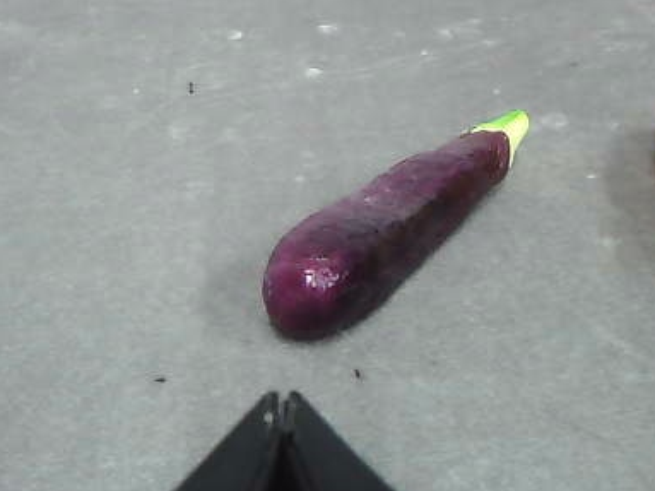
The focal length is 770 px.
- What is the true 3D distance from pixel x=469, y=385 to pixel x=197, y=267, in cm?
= 12.7
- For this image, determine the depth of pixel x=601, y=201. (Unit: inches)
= 14.5
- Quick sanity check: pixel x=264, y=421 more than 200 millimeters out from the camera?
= no
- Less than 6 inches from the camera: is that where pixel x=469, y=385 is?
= no
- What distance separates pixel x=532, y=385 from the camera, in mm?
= 276
